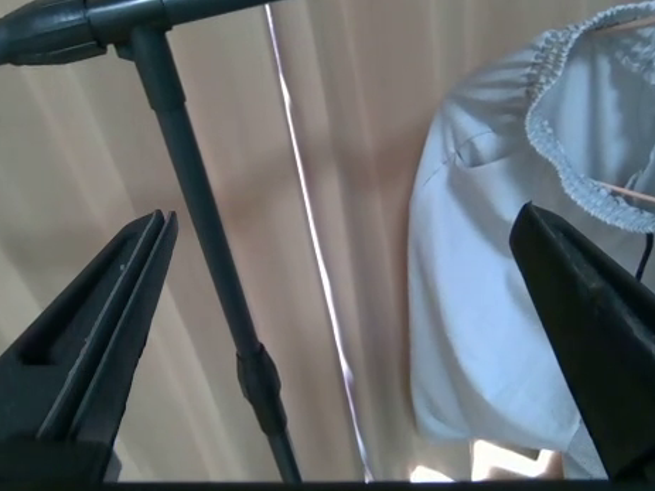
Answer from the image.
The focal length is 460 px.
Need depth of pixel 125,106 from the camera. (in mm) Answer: Roughly 447 millimeters
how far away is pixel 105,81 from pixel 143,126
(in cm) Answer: Roughly 5.5 centimeters
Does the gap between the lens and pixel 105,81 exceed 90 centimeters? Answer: No
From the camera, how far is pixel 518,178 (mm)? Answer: Roughly 441 millimeters
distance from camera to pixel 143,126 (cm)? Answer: Roughly 46.3 centimeters
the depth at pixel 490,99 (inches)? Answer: Roughly 17.2 inches
